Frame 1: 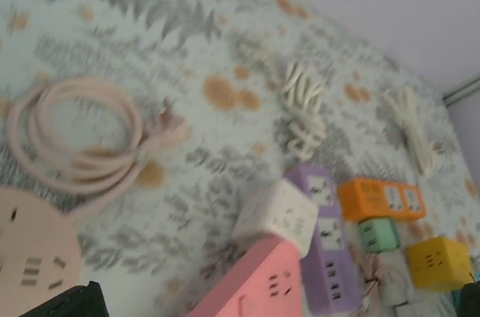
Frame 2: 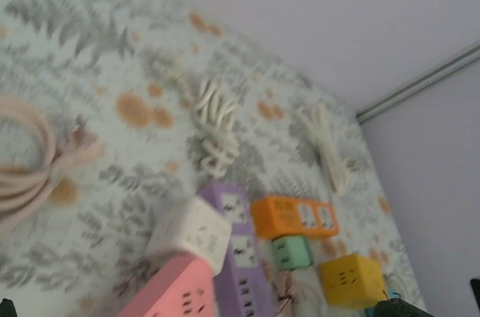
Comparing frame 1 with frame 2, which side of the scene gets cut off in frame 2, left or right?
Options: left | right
left
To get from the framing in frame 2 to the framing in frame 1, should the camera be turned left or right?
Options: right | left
left
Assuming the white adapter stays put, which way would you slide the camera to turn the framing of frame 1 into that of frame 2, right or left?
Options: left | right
right
